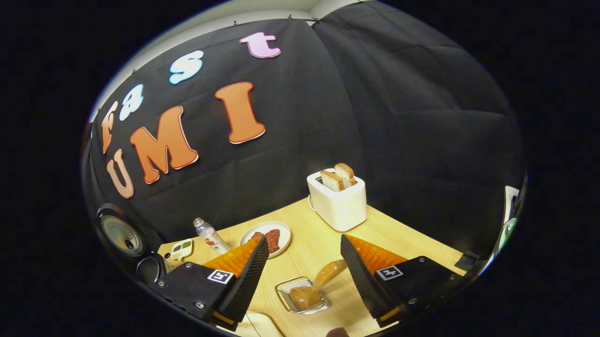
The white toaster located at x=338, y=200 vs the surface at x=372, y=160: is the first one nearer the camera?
Yep
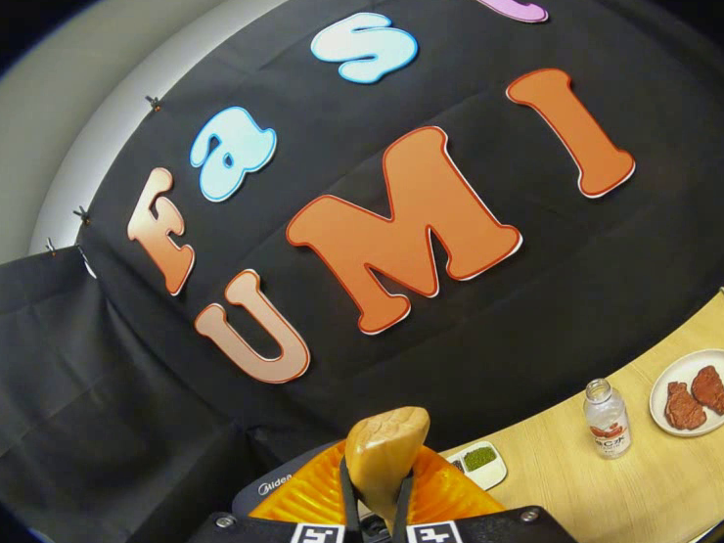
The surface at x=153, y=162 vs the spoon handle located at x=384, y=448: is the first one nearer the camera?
Nope
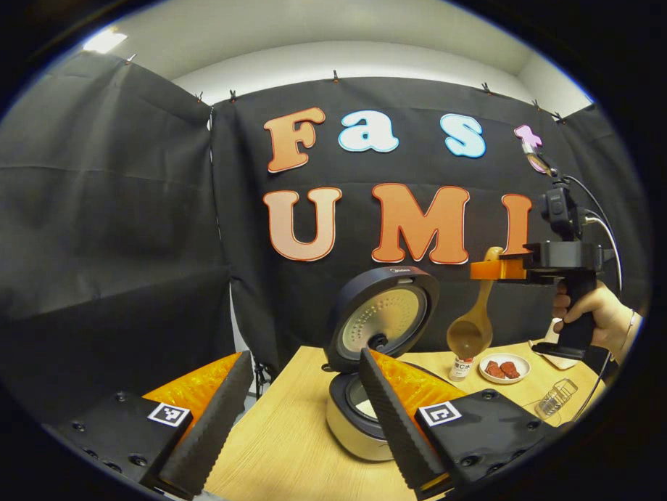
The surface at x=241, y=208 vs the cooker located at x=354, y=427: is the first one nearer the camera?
Nope
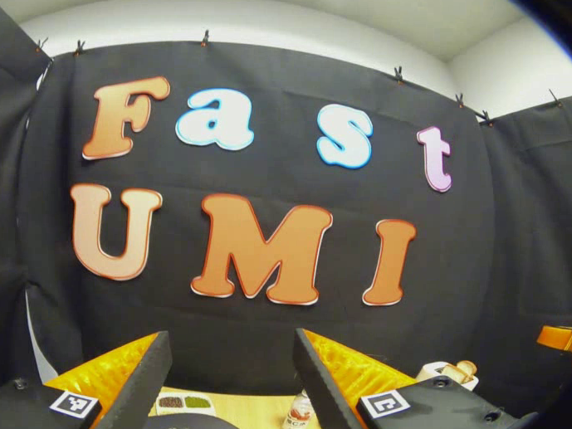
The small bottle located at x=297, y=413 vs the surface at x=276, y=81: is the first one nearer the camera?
Yep
